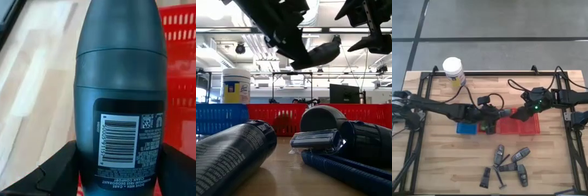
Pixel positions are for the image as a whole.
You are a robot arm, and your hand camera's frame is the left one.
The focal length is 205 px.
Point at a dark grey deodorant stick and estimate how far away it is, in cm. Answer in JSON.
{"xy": [119, 94], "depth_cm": 8.1}
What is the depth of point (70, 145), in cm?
10.1
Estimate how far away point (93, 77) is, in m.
0.084
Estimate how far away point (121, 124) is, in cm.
8.2
